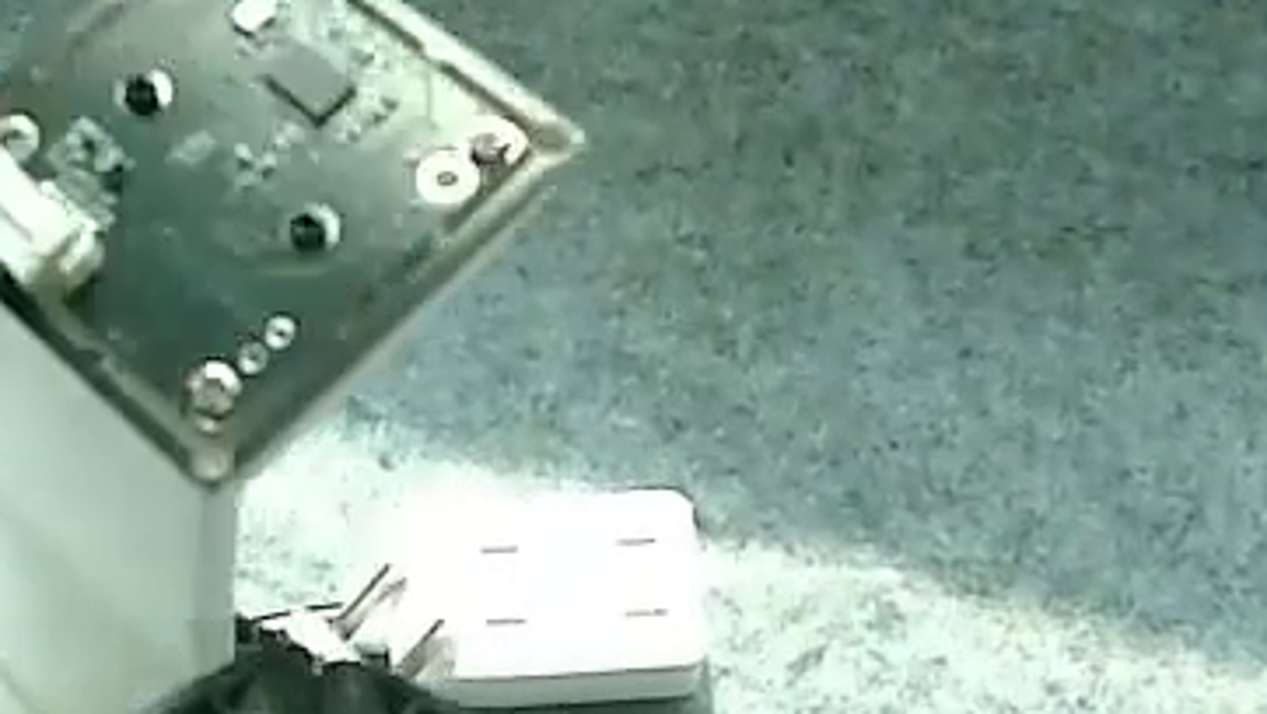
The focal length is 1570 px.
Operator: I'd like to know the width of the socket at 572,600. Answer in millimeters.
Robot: about 33 mm
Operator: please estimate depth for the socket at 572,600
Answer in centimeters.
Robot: about 25.0 cm
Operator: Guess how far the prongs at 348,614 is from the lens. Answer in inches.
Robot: about 10.1 in
